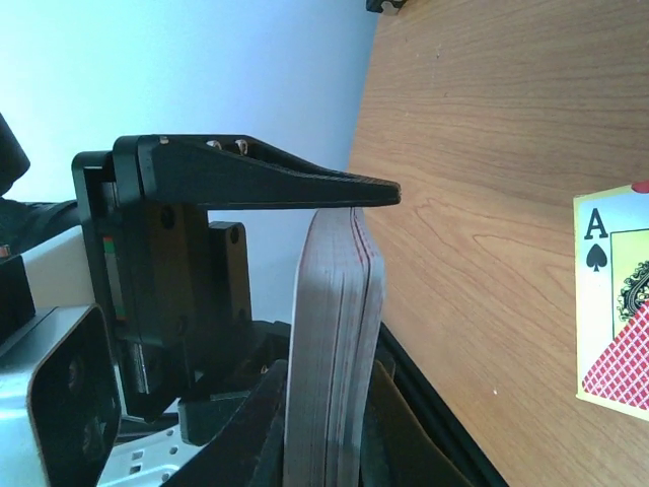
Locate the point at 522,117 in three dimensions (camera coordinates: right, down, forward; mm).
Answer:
(122, -78, 244)

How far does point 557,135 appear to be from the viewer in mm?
218

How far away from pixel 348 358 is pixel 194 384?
0.115 m

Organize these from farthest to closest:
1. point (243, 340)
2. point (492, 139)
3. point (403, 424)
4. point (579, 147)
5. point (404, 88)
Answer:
point (404, 88) > point (492, 139) > point (579, 147) > point (243, 340) > point (403, 424)

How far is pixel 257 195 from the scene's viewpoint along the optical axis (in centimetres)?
11.2

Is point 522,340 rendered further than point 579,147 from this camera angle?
Yes

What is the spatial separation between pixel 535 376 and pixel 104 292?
0.711 feet

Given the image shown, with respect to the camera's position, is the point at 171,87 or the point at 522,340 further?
the point at 171,87

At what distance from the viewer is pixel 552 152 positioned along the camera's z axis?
0.220 meters

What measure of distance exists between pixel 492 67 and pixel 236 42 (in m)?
0.332

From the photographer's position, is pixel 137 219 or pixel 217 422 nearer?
pixel 137 219

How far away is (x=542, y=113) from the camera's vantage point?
0.230 m

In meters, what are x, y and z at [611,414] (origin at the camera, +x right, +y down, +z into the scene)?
(0.130, 0.078, 0.178)

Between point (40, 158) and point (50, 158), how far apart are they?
1.1cm

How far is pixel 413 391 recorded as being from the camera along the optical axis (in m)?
0.333

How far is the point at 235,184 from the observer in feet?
0.366

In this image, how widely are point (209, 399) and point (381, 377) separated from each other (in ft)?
0.328

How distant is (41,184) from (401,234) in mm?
433

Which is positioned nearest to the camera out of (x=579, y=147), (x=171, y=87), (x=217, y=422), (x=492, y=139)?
(x=217, y=422)

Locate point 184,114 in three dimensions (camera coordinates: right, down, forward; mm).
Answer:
(-176, -160, 493)

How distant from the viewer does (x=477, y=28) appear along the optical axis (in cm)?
29.4

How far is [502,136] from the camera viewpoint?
25.9 centimetres

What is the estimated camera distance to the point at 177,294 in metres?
0.140
